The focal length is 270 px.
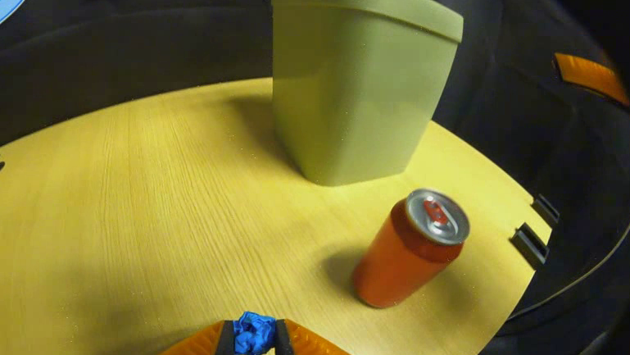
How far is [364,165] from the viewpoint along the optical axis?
0.323 m

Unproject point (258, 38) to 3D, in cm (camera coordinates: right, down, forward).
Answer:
(-10.2, -35.9, 50.5)

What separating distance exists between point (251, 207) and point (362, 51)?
8.49 inches

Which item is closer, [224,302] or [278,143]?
[224,302]

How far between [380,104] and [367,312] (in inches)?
8.95

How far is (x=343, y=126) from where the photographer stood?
0.884 feet

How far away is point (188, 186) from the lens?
0.287 m

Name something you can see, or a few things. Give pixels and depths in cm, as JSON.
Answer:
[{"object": "wooden table", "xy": [118, 233], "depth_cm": 21.1}, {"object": "bin", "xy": [355, 93], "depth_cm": 24.3}, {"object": "blue crumpled paper", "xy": [254, 335], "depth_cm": 11.4}, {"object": "orange pop can", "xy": [409, 249], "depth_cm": 15.7}]

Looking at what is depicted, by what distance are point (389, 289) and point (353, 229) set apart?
0.102 meters

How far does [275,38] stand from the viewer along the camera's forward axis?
0.323 metres

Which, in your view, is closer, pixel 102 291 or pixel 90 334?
pixel 90 334

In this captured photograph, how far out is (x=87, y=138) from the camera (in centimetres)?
34.1

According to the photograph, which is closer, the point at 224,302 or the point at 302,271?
the point at 224,302

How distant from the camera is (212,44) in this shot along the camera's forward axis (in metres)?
0.462

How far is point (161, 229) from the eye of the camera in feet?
0.750

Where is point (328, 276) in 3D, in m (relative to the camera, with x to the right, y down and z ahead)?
(0.016, 0.102, 0.225)

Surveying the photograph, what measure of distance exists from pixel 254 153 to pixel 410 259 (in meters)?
0.270

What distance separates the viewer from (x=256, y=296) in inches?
7.69
